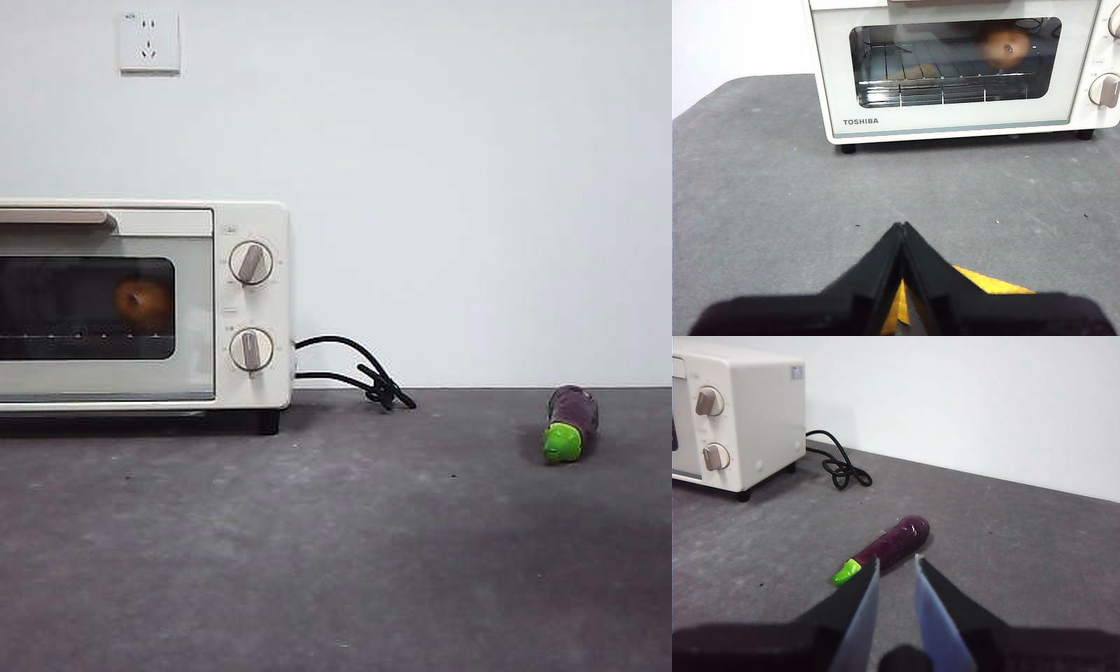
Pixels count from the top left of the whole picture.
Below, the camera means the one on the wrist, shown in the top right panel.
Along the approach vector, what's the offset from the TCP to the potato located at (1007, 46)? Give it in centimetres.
About 26.1 cm
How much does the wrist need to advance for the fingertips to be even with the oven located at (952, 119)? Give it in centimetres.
About 27.7 cm
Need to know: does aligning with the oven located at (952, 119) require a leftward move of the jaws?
No
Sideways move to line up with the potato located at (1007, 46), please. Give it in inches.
4.4 in right
